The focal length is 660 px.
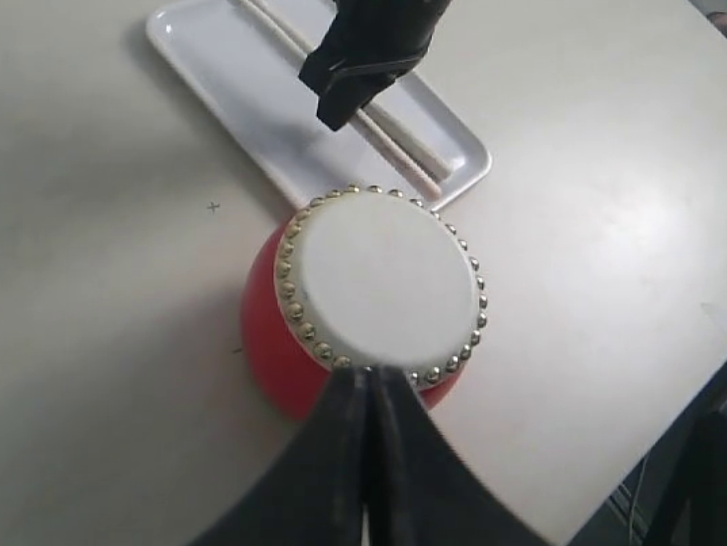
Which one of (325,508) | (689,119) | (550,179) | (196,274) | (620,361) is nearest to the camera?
(325,508)

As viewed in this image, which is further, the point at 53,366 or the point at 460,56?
the point at 460,56

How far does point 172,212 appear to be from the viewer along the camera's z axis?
450 mm

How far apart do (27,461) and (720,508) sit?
0.451m

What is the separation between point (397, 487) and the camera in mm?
80

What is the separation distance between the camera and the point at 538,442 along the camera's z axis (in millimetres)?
466

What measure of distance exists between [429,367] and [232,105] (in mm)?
278

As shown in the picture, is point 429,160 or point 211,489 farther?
point 429,160

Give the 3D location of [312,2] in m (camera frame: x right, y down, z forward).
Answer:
(-0.047, -0.245, 0.594)

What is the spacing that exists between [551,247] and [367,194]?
0.239 meters

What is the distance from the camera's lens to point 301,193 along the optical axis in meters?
0.493

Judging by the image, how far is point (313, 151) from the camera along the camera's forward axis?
20.30 inches

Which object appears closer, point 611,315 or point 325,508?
point 325,508

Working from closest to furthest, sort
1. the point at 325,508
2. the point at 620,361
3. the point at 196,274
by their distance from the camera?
the point at 325,508 < the point at 196,274 < the point at 620,361

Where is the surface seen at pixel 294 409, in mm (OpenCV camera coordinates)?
(-38, 75, 374)

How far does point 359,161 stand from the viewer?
20.74 inches

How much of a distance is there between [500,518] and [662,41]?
2.735 ft

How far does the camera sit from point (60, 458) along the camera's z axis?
1.186 ft

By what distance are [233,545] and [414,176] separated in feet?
1.588

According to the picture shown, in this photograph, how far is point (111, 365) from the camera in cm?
39.1

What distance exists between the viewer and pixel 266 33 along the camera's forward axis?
1.823 ft

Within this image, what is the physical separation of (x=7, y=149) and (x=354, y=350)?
27.2cm

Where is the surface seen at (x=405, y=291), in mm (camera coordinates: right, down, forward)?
(22, 10, 353)
